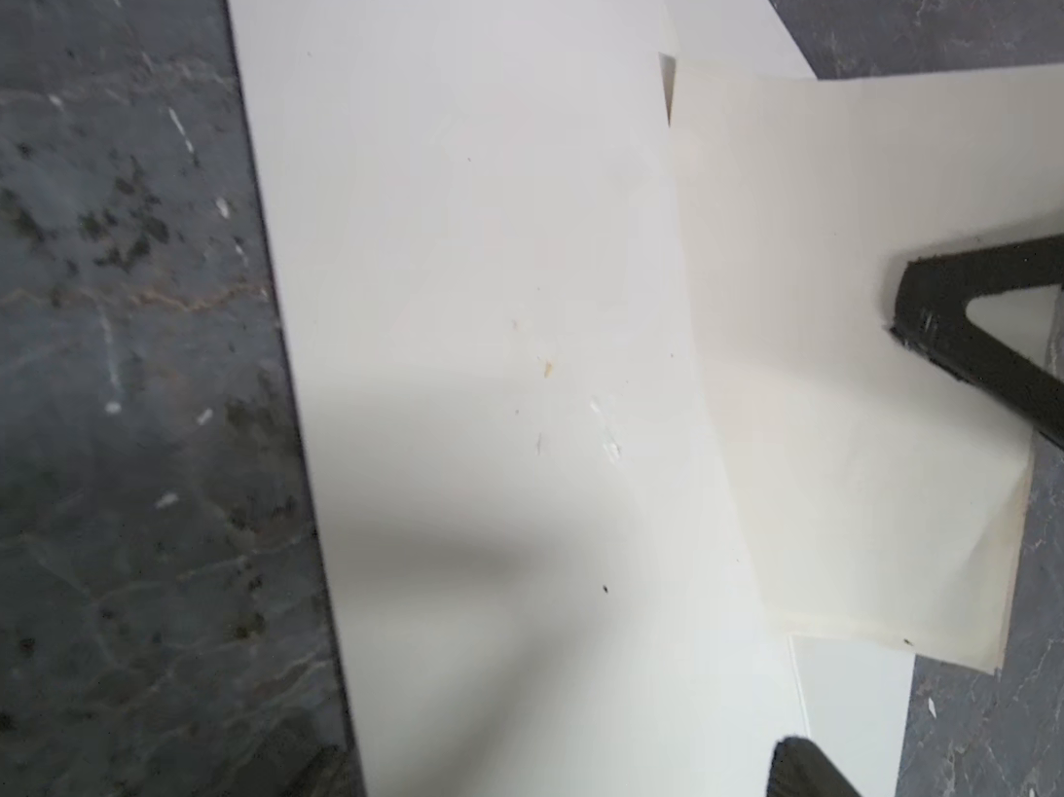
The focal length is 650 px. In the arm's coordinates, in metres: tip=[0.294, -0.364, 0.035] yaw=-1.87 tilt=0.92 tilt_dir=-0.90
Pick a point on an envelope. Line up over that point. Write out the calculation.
Envelope: at (490, 373)
Going straight down, the gripper lands at: (483, 766)
Offset right in the image ≈ -0.002 m
Offset up in the image ≈ 0.064 m
Image right, in the arm's axes = (cos(yaw), sin(yaw)) = (cos(-1.87), sin(-1.87)) = (-0.295, -0.956)
Image up, in the arm's axes = (-sin(yaw), cos(yaw)) = (0.956, -0.295)
Move = offset right · image right + offset up · image up = -0.002 · (-0.295, -0.956) + 0.064 · (0.956, -0.295) = (0.062, -0.017) m
New position = tip + move = (0.294, -0.364) + (0.062, -0.017) = (0.356, -0.381) m
Distance to move = √(0.062² + (-0.017)²) = 0.064 m
Lined up before the move (within 0.02 m)? 0.064 ≥ 0.02, so no
